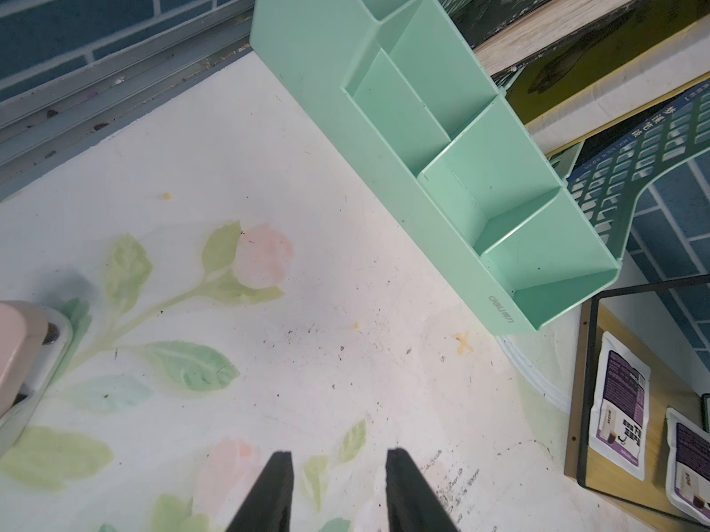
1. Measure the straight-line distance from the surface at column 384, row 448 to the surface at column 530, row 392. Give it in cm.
The estimated distance from the surface at column 530, row 392 to the surface at column 384, row 448 is 18 cm.
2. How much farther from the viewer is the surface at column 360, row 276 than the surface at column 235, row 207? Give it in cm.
The range offset of the surface at column 360, row 276 beyond the surface at column 235, row 207 is 3 cm.
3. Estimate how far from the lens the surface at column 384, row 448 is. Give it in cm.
The surface at column 384, row 448 sits 22 cm from the camera.
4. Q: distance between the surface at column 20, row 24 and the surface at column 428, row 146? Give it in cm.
From the surface at column 20, row 24 to the surface at column 428, row 146 it is 28 cm.
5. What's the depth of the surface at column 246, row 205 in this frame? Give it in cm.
The surface at column 246, row 205 sits 21 cm from the camera.
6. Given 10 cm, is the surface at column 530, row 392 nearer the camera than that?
no
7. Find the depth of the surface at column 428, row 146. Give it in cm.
The surface at column 428, row 146 sits 24 cm from the camera.
